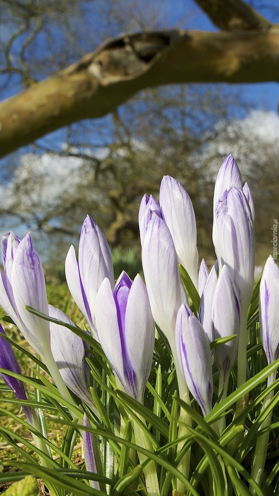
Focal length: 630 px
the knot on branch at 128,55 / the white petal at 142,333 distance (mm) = 1091
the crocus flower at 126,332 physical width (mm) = 19
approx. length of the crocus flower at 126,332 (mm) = 43
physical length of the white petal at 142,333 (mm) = 41
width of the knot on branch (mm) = 75
